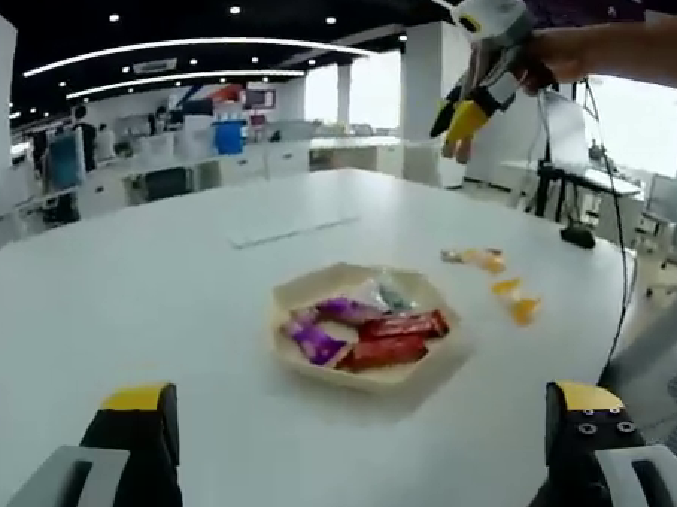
### Distance of the spot at pixel (552, 124) from the lens? Tell me briefly.
I'd estimate 30.5 inches.

### What distance is the spot at pixel (555, 39) from the camera at? Tell me briefly.
Close to 8.7 inches.

### Figure out whether the spot at pixel (565, 152) or the spot at pixel (588, 319) is nearer the camera. Tell me briefly.
The closer one is the spot at pixel (588, 319).

